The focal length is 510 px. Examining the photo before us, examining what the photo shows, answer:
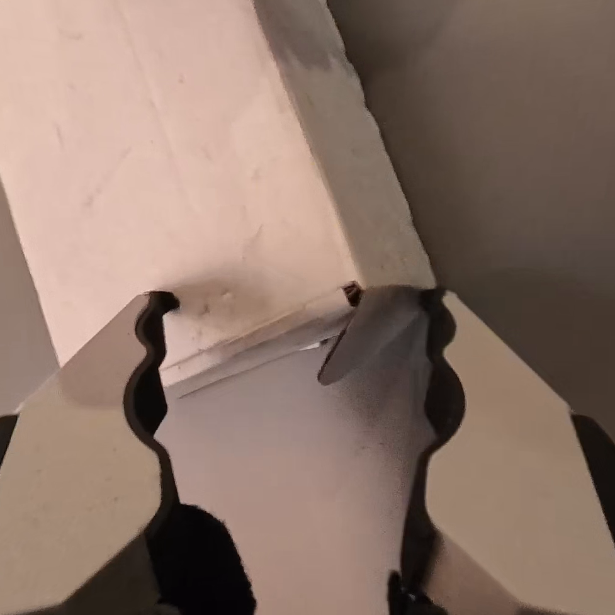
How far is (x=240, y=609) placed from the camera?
195 millimetres

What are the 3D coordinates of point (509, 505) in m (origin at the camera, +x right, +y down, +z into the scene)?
(0.029, 0.029, 0.072)

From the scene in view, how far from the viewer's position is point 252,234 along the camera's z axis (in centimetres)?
13.8

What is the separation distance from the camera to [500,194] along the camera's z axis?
0.16 metres

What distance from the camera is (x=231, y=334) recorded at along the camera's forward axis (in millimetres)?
140

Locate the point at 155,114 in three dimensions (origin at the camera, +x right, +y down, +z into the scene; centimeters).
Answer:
(-4.4, -5.5, 15.0)

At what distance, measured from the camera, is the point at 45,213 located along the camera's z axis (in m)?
0.17

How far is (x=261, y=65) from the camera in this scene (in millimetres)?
137

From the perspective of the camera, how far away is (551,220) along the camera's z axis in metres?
0.16

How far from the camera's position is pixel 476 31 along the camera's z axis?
0.547 ft

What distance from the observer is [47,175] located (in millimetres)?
166

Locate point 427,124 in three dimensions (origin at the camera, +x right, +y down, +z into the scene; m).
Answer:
(0.039, -0.058, 0.172)
